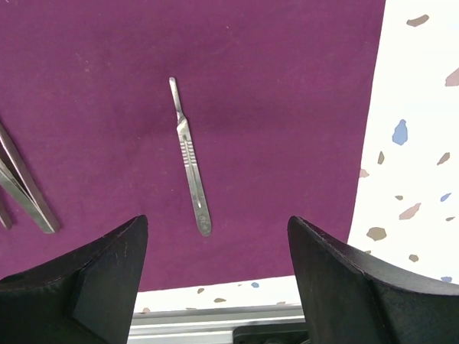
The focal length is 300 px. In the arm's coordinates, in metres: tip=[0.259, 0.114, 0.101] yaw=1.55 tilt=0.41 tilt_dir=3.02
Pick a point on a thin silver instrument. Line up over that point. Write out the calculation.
Thin silver instrument: at (200, 203)
Spot straight below the gripper: (213, 156)
Error right in the picture: about -0.012 m
Error up in the picture: about -0.041 m
Picture right, in the arm's axes = (cos(yaw), sin(yaw)) = (cos(1.55), sin(1.55)) = (0.021, 1.000)
Picture up, in the arm's axes = (-sin(yaw), cos(yaw)) = (-1.000, 0.021)
Move = error right * picture right + error up * picture up = -0.012 * (0.021, 1.000) + (-0.041) * (-1.000, 0.021) = (0.041, -0.013) m
Goal = tip + move = (0.259, 0.114) + (0.041, -0.013) = (0.300, 0.101) m
Distance to move = sqrt(0.041^2 + (-0.013)^2) = 0.043 m
Lined up already (within 0.02 m)? 0.043 >= 0.02, so no
